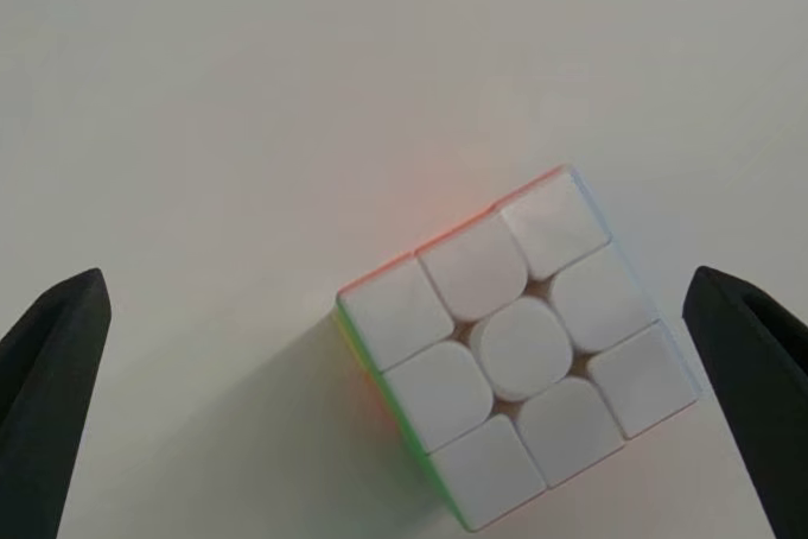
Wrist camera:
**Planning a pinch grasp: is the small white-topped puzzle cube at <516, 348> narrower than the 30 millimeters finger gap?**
No

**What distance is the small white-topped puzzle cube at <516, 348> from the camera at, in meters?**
0.16

